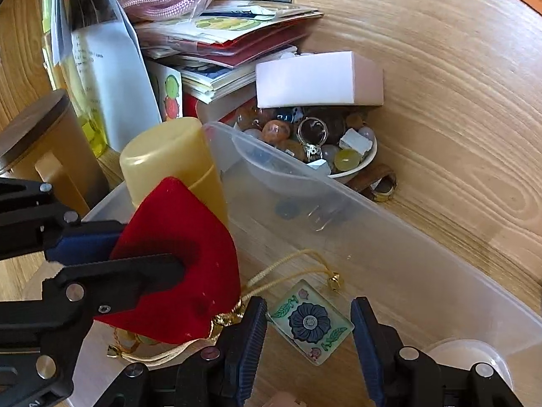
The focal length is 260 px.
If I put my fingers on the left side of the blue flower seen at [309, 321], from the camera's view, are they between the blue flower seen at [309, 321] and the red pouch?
yes
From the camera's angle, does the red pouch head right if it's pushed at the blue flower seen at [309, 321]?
yes
